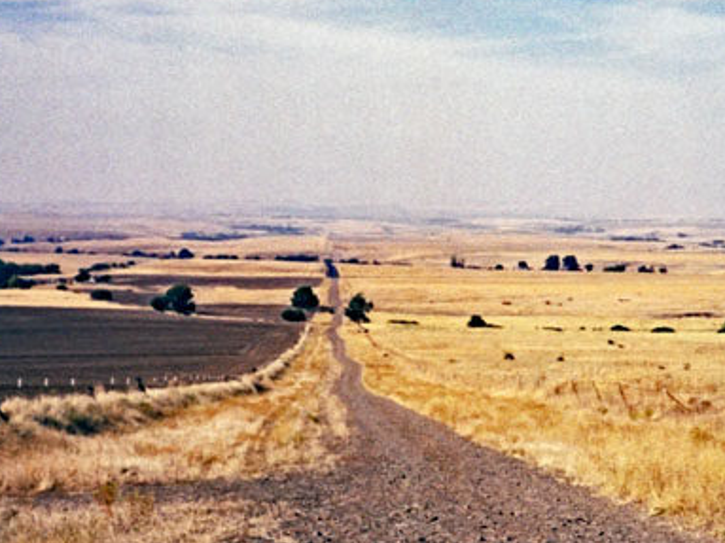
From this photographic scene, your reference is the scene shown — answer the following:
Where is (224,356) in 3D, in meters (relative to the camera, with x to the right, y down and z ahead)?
(-7.43, 4.64, 58.10)

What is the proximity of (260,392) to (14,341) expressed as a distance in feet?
74.0

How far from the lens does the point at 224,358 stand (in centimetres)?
5670

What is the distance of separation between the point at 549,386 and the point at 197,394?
11.5 m

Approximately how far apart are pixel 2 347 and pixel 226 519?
149ft

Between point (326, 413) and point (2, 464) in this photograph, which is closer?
point (2, 464)

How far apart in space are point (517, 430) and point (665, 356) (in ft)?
83.2

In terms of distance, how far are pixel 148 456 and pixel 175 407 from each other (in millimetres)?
12865

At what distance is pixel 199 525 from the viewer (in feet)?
36.3

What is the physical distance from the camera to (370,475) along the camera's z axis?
51.2 feet

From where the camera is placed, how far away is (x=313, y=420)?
2571 centimetres

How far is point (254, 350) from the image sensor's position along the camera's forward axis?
63.6 meters

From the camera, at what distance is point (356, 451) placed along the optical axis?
19157 millimetres

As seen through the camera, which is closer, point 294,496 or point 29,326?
point 294,496

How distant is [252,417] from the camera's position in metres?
27.4

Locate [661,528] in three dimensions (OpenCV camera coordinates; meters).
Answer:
(3.06, 2.63, 10.58)

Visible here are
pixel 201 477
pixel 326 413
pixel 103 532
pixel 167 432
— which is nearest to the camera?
pixel 103 532

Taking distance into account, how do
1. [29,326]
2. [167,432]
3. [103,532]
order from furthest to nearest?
[29,326] → [167,432] → [103,532]

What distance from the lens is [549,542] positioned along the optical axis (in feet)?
32.8

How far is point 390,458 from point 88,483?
496 cm

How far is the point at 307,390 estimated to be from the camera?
40137 millimetres

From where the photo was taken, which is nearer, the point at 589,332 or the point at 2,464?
the point at 2,464

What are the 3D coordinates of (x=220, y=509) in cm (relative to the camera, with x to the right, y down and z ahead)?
(-164, 277, 1239)
